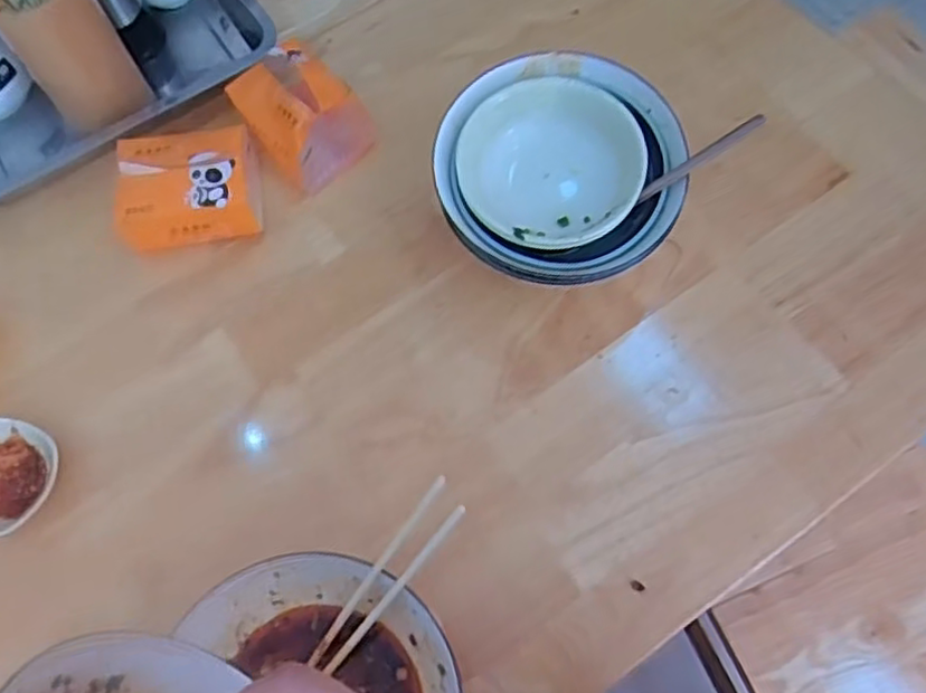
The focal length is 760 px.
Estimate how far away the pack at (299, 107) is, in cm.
72.6
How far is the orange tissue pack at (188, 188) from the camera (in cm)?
69.9
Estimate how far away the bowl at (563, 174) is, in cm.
62.3
